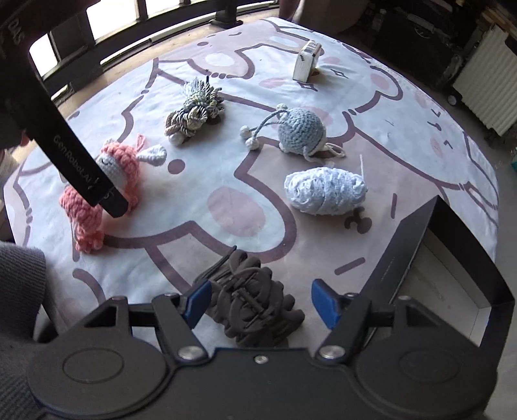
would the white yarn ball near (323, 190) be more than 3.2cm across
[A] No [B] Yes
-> [B] Yes
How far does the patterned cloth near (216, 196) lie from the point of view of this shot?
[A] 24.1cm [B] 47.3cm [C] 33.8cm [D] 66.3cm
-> [A] 24.1cm
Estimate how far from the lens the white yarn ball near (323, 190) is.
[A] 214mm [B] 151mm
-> [A] 214mm
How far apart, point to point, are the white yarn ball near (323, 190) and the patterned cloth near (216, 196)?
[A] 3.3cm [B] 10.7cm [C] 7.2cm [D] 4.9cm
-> [B] 10.7cm
